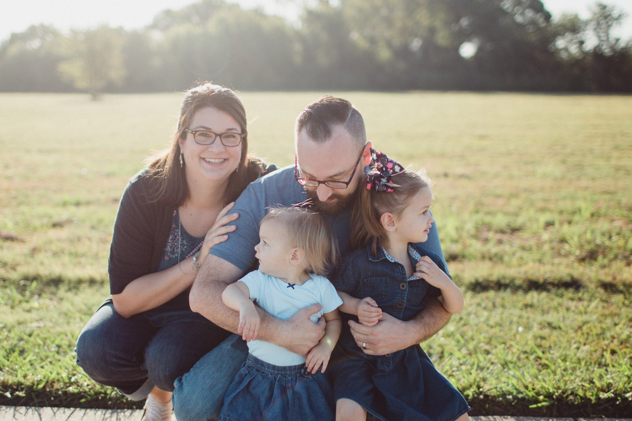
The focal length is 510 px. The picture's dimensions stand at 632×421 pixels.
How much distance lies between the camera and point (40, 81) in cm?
5335

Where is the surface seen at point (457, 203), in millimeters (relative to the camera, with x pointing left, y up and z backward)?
(-1710, 83, -6338)

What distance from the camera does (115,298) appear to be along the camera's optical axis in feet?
7.71

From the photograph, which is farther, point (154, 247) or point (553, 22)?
point (553, 22)

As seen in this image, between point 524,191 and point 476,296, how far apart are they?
11.7 feet

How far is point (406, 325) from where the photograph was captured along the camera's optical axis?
2112 millimetres

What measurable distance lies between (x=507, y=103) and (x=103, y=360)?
84.9 ft

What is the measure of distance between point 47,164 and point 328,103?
27.6 feet

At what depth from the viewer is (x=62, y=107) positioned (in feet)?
85.8

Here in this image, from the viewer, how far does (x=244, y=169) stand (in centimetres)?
261

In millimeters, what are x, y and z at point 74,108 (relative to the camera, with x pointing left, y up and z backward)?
(12399, 5246, -25146)

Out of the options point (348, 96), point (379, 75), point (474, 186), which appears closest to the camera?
point (474, 186)

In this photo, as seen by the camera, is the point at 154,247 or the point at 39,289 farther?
the point at 39,289

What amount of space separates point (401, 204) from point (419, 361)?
67 centimetres

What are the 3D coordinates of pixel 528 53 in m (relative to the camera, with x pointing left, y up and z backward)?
(-19.23, 14.28, -48.20)

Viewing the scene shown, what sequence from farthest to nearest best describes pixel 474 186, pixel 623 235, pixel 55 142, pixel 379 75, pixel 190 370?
pixel 379 75
pixel 55 142
pixel 474 186
pixel 623 235
pixel 190 370

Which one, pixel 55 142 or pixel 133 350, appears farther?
pixel 55 142

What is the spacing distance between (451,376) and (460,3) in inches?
2201

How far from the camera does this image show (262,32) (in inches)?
2113

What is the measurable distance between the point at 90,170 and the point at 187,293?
6.75 metres

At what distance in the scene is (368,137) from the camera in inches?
489

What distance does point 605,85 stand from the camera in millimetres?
42433

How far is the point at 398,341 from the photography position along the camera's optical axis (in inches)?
81.6
